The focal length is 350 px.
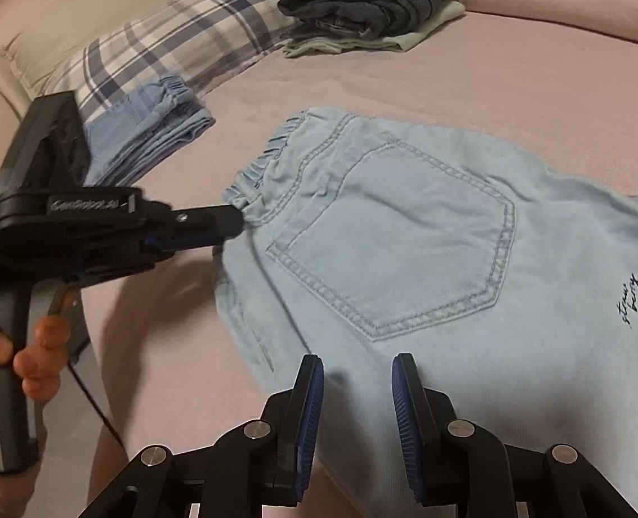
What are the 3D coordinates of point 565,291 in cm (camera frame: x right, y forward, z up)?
(10.5, 12.0, -1.3)

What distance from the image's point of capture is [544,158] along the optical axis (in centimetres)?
17.9

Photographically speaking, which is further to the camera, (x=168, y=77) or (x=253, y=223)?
(x=168, y=77)

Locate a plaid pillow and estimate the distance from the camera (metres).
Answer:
(180,30), 0.489 metres

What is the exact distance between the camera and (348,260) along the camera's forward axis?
17.2cm

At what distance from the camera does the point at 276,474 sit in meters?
0.07

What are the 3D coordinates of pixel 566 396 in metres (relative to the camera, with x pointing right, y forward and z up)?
(0.093, 0.099, -0.053)

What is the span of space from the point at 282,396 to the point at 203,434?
0.10 metres

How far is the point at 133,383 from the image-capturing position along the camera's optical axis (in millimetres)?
197

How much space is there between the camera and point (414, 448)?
0.07 metres

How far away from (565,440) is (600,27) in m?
0.50

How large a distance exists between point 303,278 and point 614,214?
0.16 m

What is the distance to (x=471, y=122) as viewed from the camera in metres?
0.23

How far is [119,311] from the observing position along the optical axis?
0.817ft

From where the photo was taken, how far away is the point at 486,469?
57 millimetres

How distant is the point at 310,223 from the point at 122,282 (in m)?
0.19

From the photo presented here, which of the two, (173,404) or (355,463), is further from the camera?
(173,404)

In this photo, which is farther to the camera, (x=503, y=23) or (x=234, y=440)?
(x=503, y=23)
